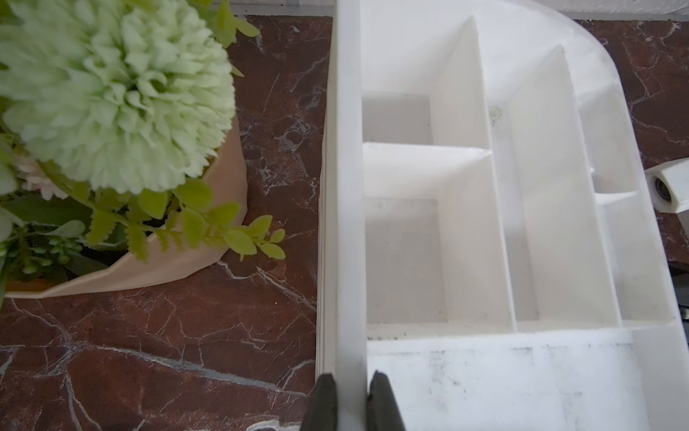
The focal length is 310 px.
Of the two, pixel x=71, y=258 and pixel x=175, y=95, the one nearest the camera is pixel x=175, y=95.
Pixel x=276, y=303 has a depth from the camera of 34 cm.
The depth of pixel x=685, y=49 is 51 cm.
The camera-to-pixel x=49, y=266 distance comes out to 18 cm.
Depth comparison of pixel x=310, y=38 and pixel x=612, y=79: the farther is pixel x=310, y=38.
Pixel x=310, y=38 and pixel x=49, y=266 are 38 cm apart.
